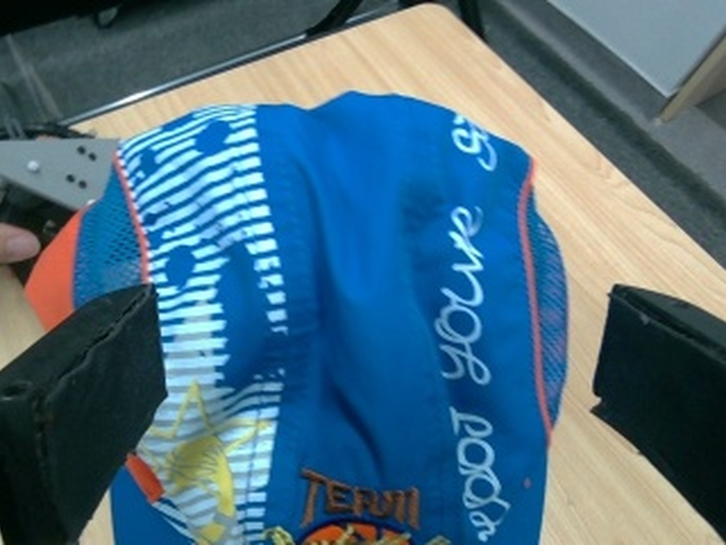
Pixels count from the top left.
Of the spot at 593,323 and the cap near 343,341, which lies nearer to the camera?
I'd say the cap near 343,341.
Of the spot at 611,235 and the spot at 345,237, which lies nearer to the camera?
I'd say the spot at 345,237.
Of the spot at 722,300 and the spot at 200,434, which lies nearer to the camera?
I'd say the spot at 200,434.
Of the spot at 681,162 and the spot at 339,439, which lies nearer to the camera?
I'd say the spot at 339,439.
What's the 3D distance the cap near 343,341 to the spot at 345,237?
About 24 millimetres apart.
